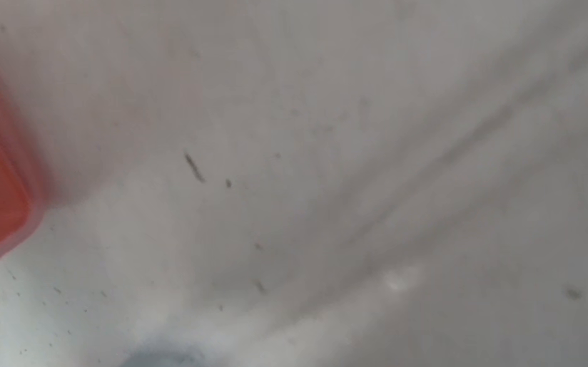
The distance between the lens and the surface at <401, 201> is 0.06 m.
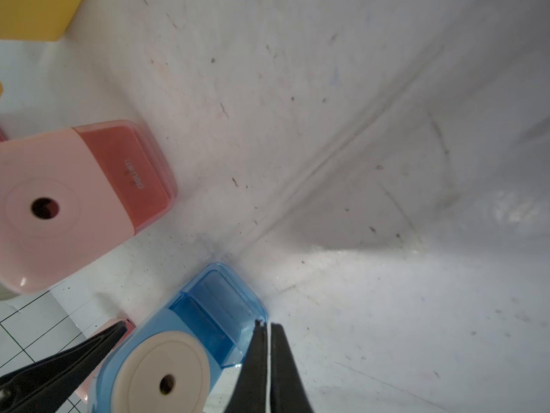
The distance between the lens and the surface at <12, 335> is 0.55 m.
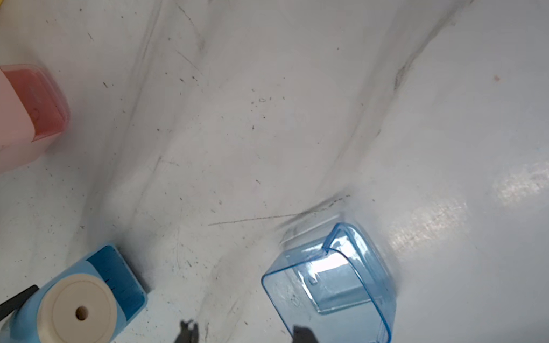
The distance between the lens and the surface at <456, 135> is 0.17 m.
